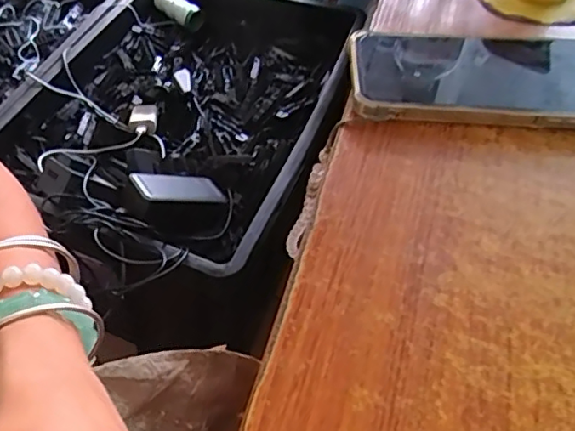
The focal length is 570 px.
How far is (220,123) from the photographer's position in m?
0.855

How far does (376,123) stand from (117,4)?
75.7 cm

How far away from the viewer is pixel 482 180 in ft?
1.105

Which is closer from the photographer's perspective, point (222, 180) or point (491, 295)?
point (491, 295)

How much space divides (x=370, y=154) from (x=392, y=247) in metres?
0.066

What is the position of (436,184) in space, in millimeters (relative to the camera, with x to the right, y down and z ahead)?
(79, -18, 333)

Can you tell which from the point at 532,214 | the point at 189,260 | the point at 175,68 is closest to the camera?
the point at 532,214

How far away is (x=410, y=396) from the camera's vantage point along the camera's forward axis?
0.251m

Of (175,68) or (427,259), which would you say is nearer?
(427,259)

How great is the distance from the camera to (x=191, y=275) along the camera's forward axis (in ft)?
1.999

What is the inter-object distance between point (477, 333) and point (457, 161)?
0.109 m

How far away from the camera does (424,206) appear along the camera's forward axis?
0.324m

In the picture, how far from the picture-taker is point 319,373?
0.828 ft

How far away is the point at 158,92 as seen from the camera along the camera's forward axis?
2.828 feet

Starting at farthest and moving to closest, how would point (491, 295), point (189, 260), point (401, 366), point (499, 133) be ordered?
1. point (189, 260)
2. point (499, 133)
3. point (491, 295)
4. point (401, 366)

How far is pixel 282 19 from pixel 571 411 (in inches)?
34.37

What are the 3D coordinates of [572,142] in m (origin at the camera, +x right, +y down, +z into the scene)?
(0.161, -0.044, 0.366)

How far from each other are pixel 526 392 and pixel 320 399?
84 mm

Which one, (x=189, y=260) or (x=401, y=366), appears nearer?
(x=401, y=366)

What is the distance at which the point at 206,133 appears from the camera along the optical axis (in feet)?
2.730

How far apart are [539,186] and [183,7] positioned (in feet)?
2.672

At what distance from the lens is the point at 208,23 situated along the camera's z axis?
3.342 ft

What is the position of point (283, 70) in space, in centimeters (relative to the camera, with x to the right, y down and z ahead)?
(-0.9, -24.2, 94.7)
